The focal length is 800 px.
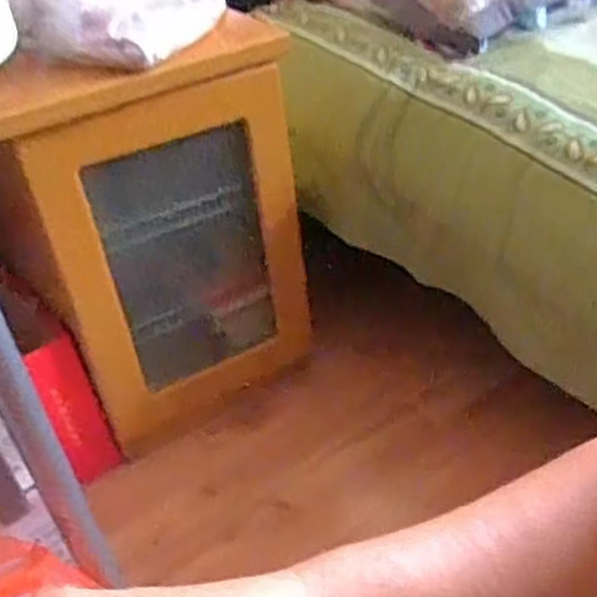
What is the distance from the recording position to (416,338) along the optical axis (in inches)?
50.98

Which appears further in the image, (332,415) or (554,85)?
(332,415)

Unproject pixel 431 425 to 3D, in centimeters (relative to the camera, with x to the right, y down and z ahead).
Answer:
(21.5, 20.5, 127.0)

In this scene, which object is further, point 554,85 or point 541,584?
point 554,85

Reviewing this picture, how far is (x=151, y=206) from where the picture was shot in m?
1.12

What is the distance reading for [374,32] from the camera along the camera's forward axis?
4.201 feet

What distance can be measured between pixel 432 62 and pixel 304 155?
0.23 meters

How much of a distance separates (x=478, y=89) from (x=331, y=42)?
28.5cm

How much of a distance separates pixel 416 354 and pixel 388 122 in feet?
1.18

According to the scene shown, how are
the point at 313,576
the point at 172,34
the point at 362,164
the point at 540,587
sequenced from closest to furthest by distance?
the point at 313,576
the point at 540,587
the point at 172,34
the point at 362,164

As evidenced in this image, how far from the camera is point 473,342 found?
125.6 centimetres

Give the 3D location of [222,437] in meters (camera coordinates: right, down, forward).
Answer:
(-0.117, 0.223, 1.295)

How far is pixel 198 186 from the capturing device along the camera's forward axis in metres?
1.13

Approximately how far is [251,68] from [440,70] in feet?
0.91

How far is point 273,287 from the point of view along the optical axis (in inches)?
50.22

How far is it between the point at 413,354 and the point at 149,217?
455 mm

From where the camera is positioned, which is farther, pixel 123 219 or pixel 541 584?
pixel 123 219

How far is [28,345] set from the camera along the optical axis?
1151 millimetres

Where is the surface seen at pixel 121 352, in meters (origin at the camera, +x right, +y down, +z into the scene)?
(-0.246, 0.081, 1.200)

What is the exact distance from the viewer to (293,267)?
1286 millimetres

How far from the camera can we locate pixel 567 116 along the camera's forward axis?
104.1cm

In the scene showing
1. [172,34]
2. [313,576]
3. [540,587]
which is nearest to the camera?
[313,576]

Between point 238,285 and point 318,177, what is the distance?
0.680 ft
